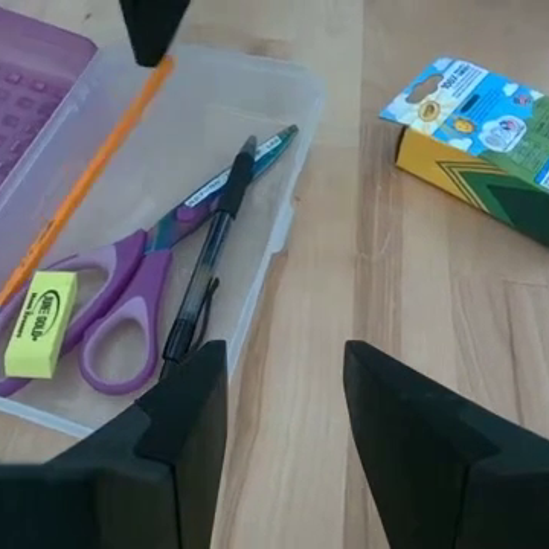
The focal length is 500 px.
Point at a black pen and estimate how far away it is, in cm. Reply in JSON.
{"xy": [205, 275], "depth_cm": 23.3}
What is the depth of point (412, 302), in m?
0.23
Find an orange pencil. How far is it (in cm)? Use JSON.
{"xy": [80, 176], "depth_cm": 27.2}
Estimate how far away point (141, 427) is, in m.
0.07
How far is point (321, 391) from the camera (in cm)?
21.4
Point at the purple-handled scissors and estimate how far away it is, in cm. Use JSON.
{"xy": [110, 298], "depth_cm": 22.5}
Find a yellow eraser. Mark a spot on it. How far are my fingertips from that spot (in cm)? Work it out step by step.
Where the fingertips would meet: pixel (289, 365), depth ≈ 11.0 cm
Yellow eraser: pixel (38, 322), depth ≈ 20.7 cm
Forward = object depth − fingertip depth = 20.7 − 11.0 = 9.7 cm
Right of the fingertips ≈ -9.6 cm
Down from the fingertips ≈ -0.1 cm
Total distance = √(forward² + right² + down²) = √(9.7² + (-9.6)² + (-0.1)²) = 13.6 cm
